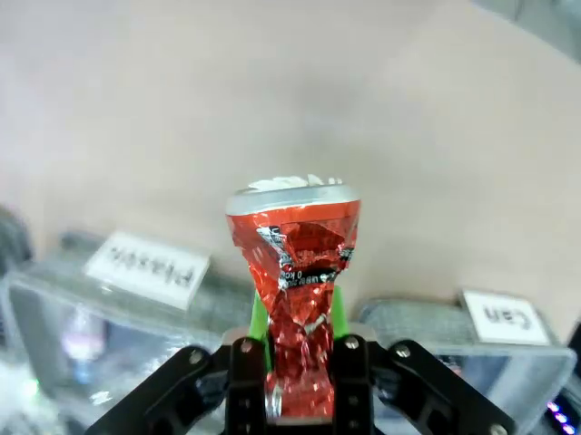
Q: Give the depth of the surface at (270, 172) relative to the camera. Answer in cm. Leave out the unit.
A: 30.6
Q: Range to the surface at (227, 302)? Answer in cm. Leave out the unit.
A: 30.1
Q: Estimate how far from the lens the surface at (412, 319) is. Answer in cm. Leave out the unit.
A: 29.4
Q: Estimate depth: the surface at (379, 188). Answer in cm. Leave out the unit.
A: 30.5
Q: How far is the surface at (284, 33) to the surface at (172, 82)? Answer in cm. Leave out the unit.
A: 11.7
